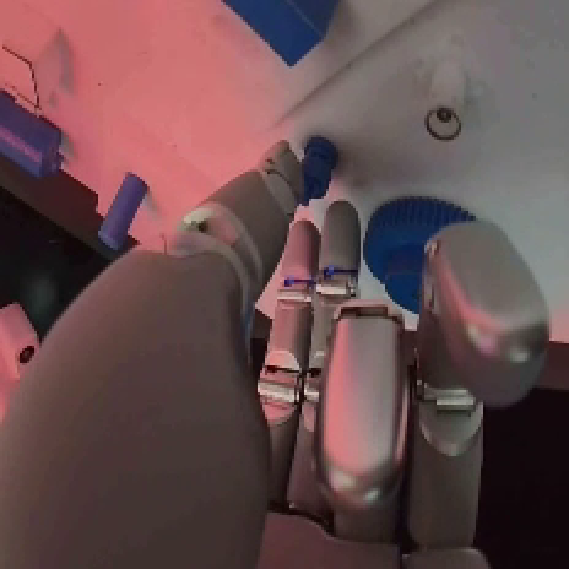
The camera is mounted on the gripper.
Please give distance of the surface at [143, 207] from the surface at [182, 175]. Use a full sentence.
=> The actual distance between the surface at [143, 207] and the surface at [182, 175] is close to 2.3 inches.
Need the farther of the surface at [40, 160] and the surface at [141, 33] from the camera. Use a full sentence.
=> In this photo, of the surface at [40, 160] and the surface at [141, 33], the more distant one is the surface at [40, 160].
In this picture, how far from the camera is the surface at [182, 175]? Use a full sentence.
=> The depth of the surface at [182, 175] is 6.7 inches.
Which object, the surface at [405, 283] or the surface at [143, 207], has more distance to the camera? Use a full sentence.
=> Ranking the surface at [405, 283] and the surface at [143, 207] by depth, the farther comes out as the surface at [143, 207].
Is the surface at [359, 23] more remote from the camera than the surface at [383, 278]?
=> No
Straight-line distance, the surface at [359, 23] to the surface at [40, 160]? Use a full sentence.
=> The actual distance between the surface at [359, 23] and the surface at [40, 160] is close to 7.8 inches.
